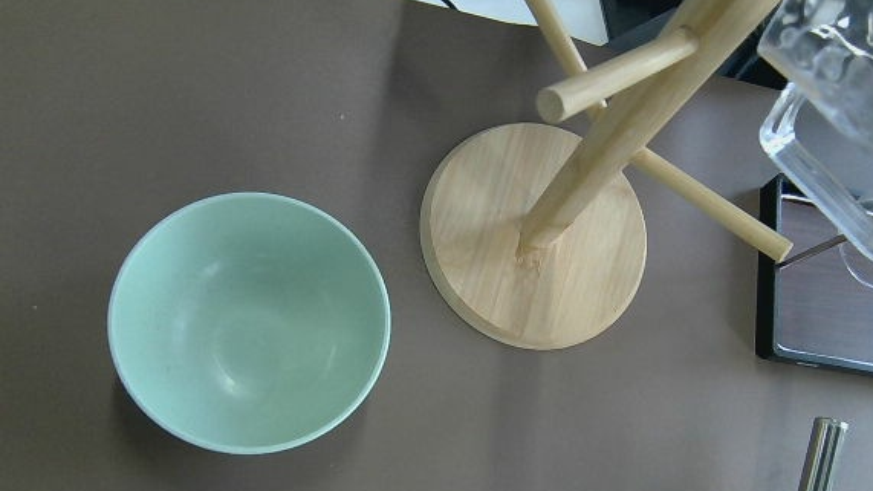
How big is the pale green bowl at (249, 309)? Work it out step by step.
Actual size ≈ 13.3 cm
Edges: (109, 323), (389, 323)
Apparent size = 389 - 109 = 280 px
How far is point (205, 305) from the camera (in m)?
0.39
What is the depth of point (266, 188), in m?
0.42
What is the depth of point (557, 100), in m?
0.20
